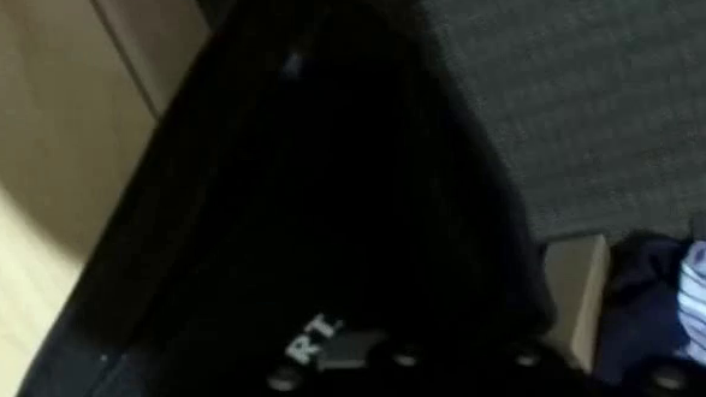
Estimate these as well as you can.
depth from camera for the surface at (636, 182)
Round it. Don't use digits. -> ninety-seven centimetres
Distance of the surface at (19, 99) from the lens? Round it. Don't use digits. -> eighteen centimetres
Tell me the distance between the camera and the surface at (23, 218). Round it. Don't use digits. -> twenty centimetres
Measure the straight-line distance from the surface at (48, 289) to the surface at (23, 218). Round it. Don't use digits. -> two centimetres
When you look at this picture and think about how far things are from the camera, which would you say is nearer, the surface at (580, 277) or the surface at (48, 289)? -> the surface at (48, 289)
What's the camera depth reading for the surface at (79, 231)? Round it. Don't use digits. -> nineteen centimetres
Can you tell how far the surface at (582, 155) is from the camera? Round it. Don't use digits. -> ninety-eight centimetres
